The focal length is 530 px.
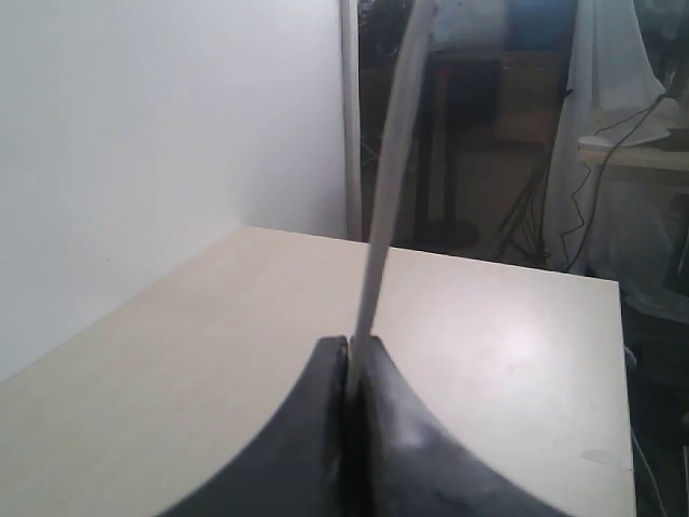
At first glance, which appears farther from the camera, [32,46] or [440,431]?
[32,46]

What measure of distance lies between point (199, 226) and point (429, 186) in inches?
73.31

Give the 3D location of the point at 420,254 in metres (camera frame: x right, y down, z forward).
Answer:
(0.139, 0.036, 0.945)

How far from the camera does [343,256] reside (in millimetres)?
945

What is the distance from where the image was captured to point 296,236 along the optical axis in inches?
40.80

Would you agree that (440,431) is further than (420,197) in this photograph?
No

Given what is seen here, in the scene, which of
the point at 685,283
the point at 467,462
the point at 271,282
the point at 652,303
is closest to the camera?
the point at 467,462

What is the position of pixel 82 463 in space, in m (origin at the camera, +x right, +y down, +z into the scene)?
(-0.261, 0.230, 0.538)

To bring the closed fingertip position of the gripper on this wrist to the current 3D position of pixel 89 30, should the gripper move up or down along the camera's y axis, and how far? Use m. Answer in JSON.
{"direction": "up", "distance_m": 0.295}

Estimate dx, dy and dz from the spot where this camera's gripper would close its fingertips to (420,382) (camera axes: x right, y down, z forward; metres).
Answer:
(0.090, 0.144, 0.509)

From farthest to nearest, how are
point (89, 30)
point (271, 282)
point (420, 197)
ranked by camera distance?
1. point (420, 197)
2. point (271, 282)
3. point (89, 30)

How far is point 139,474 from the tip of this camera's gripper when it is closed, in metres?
0.493

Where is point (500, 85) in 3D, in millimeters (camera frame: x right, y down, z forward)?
(776, -732, 2626)

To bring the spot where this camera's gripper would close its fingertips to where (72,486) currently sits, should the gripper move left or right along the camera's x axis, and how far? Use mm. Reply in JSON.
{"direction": "left", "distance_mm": 260}

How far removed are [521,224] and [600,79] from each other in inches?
31.38

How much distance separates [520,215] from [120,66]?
87.20 inches

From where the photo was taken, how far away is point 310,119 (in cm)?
131.3

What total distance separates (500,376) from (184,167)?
0.599 metres

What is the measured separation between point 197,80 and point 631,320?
1835mm

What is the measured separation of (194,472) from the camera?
1.714 ft

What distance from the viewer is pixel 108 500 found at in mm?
496

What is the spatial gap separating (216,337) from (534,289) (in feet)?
1.579

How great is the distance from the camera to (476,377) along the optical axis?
635mm

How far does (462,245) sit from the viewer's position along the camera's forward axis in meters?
2.575

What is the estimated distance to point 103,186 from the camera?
0.750 meters

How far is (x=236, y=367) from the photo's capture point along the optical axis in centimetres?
66.7

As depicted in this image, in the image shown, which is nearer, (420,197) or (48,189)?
(48,189)
